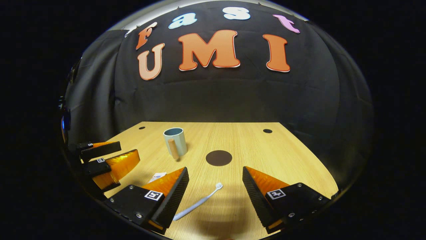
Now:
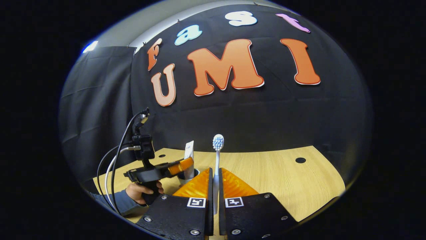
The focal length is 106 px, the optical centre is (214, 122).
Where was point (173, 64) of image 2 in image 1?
[163, 44]
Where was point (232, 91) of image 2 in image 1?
[212, 68]
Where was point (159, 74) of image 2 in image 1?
[147, 52]
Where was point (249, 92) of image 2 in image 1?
[226, 70]
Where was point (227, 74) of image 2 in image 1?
[210, 55]
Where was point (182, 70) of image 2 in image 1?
[170, 49]
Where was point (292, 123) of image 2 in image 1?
[260, 100]
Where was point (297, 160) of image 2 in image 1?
[264, 130]
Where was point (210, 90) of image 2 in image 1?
[193, 66]
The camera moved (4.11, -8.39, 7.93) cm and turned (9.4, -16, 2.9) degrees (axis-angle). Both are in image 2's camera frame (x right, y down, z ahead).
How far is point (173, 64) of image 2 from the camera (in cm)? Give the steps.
In image 1: (163, 44)
Lens distortion: too large to triangulate
Depth: about 57.1 cm
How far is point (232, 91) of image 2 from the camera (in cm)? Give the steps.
In image 1: (212, 68)
Lens distortion: too large to triangulate
Depth: about 48.3 cm
